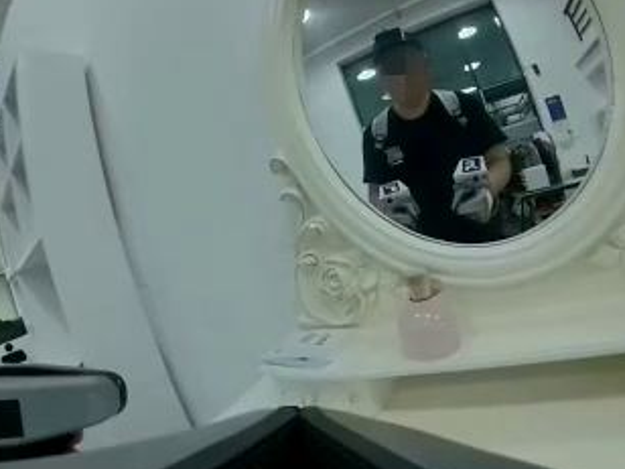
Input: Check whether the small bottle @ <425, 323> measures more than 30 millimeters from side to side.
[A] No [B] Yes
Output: B
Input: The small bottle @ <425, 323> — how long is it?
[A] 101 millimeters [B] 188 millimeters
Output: A
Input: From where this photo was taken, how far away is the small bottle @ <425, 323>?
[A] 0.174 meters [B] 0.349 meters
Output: B
